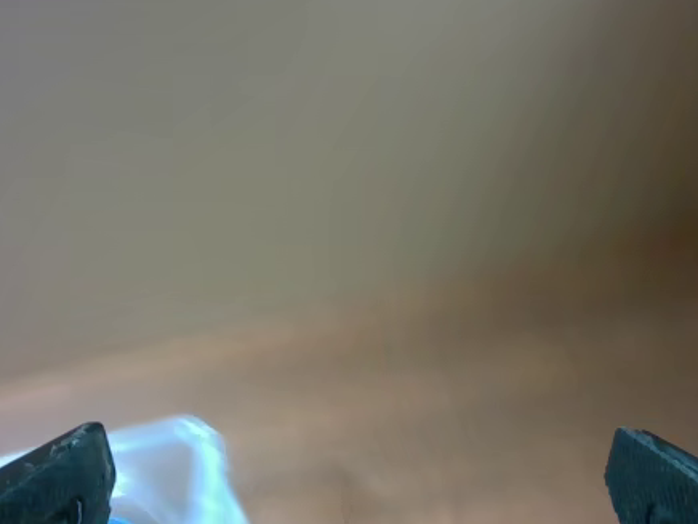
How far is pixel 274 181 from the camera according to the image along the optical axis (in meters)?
0.554

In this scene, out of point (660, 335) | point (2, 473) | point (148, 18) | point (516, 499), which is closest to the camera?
point (2, 473)

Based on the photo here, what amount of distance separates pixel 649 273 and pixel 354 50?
44.0 centimetres

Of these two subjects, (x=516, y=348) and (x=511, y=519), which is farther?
(x=516, y=348)

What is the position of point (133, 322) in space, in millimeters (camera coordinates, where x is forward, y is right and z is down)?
(656, -266, 75)

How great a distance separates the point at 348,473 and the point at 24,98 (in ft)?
1.468

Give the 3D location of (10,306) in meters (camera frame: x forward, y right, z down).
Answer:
(0.610, -0.387, 0.051)

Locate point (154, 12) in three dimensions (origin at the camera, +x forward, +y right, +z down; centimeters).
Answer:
(42.5, -15.7, -20.3)

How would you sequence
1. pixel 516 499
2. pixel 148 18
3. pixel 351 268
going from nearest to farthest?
pixel 148 18, pixel 516 499, pixel 351 268

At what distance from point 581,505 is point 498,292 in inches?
10.44

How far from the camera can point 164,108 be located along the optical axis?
483 millimetres

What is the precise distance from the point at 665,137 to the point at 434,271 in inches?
12.54

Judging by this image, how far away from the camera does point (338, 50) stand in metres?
0.470

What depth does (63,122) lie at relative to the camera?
0.476m

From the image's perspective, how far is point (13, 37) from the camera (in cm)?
42.3

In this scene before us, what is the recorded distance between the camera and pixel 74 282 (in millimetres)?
601

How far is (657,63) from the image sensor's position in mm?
527

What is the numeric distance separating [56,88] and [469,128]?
0.391 meters

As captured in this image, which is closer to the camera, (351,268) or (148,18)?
(148,18)

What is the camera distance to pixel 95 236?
22.25 inches

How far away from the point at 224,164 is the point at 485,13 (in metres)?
0.289

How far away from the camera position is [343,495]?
0.492 meters

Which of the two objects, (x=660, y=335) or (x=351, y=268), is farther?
(x=351, y=268)
